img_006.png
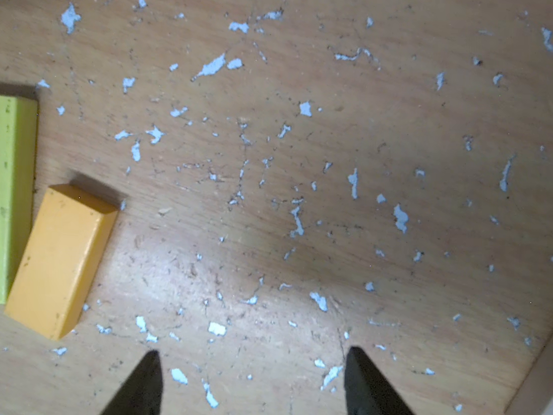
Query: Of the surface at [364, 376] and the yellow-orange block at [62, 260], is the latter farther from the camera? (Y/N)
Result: Y.
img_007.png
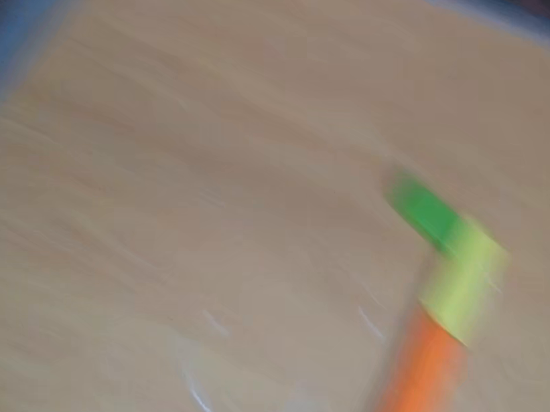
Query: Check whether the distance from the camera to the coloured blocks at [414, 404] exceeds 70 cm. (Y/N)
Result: N.
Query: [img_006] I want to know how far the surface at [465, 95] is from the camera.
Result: 14.8 cm.
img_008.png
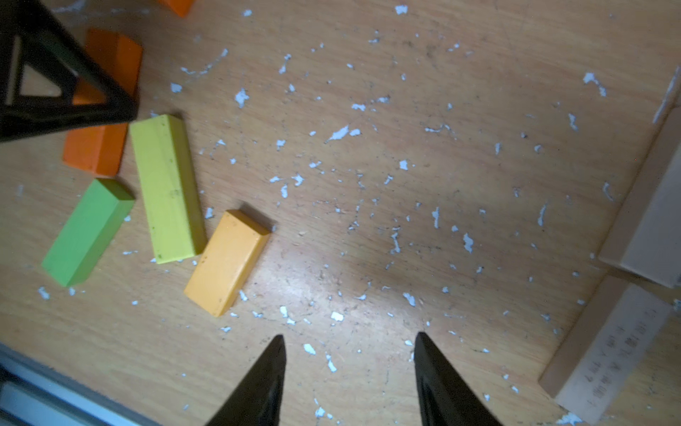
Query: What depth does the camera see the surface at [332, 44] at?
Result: 15.5 cm.
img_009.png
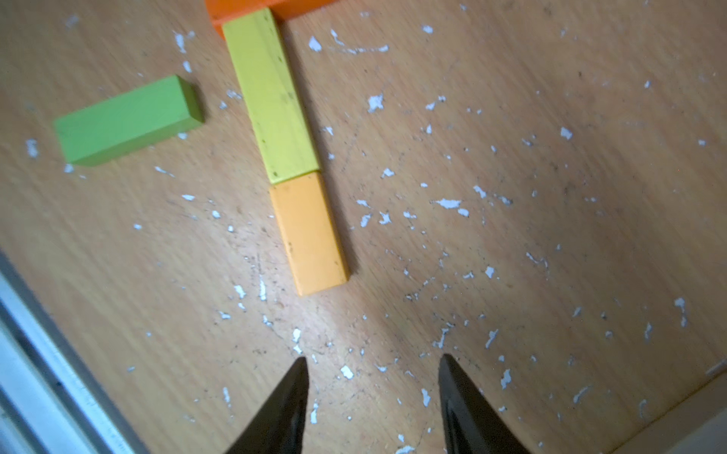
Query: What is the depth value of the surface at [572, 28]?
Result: 15.4 cm.
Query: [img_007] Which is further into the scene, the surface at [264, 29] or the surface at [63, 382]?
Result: The surface at [264, 29].
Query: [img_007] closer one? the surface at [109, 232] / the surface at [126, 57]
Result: The surface at [109, 232].
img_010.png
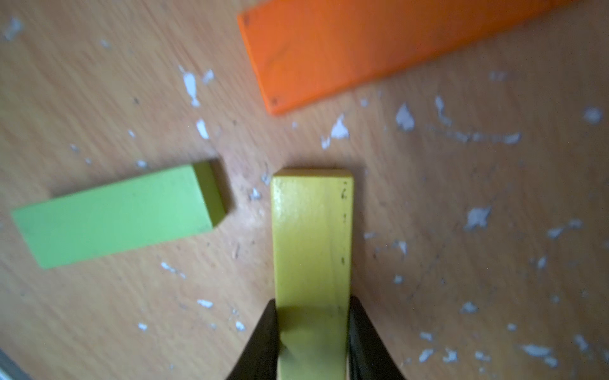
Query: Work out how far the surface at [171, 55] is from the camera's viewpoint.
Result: 8.0 cm.
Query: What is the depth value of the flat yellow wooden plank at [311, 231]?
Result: 7.7 cm.
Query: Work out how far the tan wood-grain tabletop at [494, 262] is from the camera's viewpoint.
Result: 9.3 cm.
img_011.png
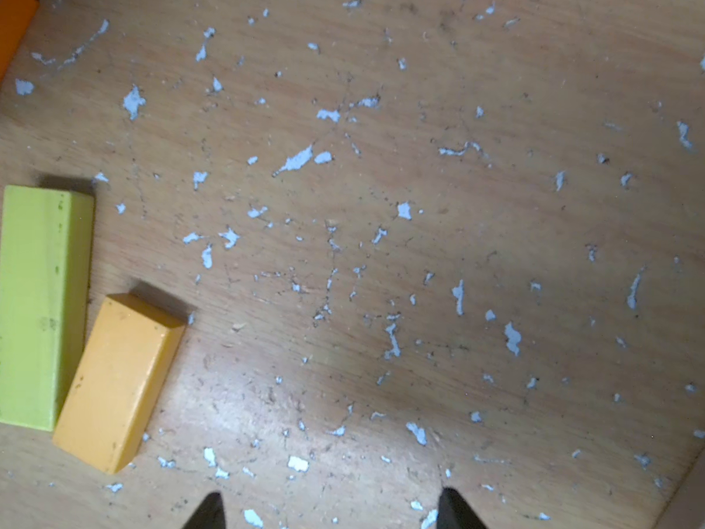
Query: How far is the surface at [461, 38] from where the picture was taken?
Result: 15.6 cm.
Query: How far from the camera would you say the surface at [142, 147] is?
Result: 15.7 cm.
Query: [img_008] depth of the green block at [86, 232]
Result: 16.7 cm.
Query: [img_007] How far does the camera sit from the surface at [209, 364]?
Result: 33.2 cm.
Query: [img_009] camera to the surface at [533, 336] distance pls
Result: 15.3 cm.
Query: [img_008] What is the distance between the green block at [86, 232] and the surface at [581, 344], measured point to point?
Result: 32.2 cm.
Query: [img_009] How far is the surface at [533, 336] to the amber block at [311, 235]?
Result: 14.3 cm.
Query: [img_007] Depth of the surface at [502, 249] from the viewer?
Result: 39.6 cm.
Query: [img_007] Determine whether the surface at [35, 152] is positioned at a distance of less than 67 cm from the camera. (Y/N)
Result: Y.
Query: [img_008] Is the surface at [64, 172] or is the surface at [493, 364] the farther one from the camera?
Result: The surface at [64, 172].
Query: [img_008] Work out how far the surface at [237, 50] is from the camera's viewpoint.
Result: 16.2 cm.
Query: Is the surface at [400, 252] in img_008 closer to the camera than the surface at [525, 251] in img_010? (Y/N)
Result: N.
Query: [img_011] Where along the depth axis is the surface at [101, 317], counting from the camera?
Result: 14.2 cm.
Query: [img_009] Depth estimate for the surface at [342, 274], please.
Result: 14.0 cm.
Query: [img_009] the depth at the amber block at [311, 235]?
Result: 14.0 cm.
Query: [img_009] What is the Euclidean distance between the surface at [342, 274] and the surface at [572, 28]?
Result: 19.5 cm.
